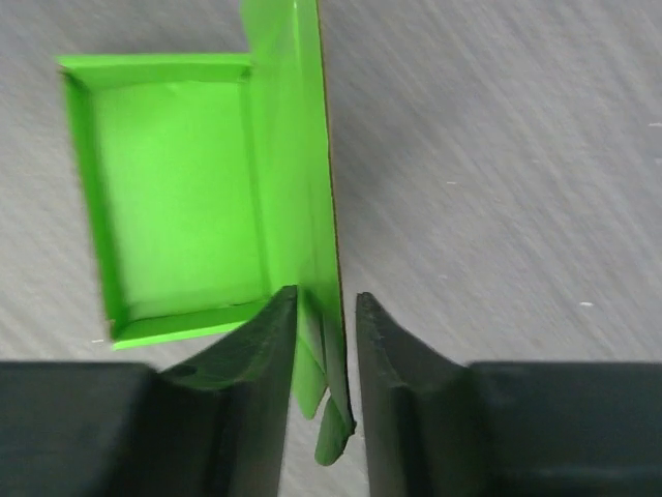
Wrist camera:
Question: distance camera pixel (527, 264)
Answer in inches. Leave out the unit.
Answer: 9.2

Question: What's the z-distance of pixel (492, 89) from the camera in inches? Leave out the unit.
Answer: 8.5

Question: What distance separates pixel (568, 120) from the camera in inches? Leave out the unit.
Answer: 8.7

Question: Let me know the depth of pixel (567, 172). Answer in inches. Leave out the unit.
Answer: 8.9

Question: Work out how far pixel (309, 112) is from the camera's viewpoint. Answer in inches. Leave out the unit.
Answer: 4.5

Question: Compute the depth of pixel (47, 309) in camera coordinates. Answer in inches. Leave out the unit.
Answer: 8.8

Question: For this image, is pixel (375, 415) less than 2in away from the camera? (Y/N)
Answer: N

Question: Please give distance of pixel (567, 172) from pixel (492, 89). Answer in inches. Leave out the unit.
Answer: 2.5

